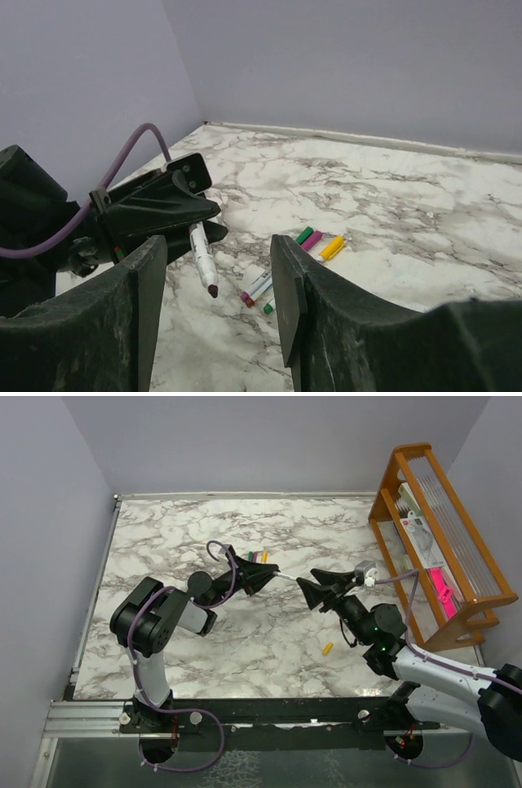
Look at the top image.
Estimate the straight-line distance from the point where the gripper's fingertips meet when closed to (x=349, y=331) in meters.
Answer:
0.099

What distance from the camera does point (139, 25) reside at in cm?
76.2

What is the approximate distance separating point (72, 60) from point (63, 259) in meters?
0.524

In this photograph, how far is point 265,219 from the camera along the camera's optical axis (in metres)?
0.545

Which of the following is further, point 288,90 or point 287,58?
point 288,90

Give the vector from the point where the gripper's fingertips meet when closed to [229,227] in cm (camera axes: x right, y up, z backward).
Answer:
(-3.2, -2.9, -40.1)

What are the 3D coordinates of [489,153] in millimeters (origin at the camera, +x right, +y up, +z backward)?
(350, 65, -566)

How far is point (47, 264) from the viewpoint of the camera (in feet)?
0.992

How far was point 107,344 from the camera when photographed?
7.3 centimetres

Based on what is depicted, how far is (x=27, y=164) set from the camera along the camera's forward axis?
0.266 meters

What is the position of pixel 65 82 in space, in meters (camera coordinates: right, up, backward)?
(-0.383, 0.221, -0.664)

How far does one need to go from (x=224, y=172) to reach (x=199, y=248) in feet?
1.584

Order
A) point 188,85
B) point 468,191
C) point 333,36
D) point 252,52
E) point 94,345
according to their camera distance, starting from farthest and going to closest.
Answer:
1. point 188,85
2. point 252,52
3. point 333,36
4. point 468,191
5. point 94,345

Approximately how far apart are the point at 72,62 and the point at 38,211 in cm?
52.1

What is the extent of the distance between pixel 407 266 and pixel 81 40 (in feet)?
2.289

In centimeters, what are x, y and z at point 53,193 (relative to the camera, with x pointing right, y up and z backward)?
(-17.3, 0.2, -28.3)

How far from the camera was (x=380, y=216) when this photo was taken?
1.635ft

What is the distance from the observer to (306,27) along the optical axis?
2.068 ft

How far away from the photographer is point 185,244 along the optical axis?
24.0 centimetres

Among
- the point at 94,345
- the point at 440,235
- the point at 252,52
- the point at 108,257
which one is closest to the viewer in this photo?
the point at 94,345

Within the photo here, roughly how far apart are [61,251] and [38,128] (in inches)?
18.24

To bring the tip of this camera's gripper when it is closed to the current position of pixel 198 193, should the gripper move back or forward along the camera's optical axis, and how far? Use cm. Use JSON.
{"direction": "forward", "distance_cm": 22.6}

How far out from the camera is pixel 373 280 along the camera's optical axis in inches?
16.32

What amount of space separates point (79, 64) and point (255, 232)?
0.497 meters

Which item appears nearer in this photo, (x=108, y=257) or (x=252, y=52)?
(x=108, y=257)

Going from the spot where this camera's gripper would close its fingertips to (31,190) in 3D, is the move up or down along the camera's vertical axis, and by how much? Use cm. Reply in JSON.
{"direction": "up", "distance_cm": 2.4}

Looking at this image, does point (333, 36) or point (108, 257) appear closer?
point (108, 257)
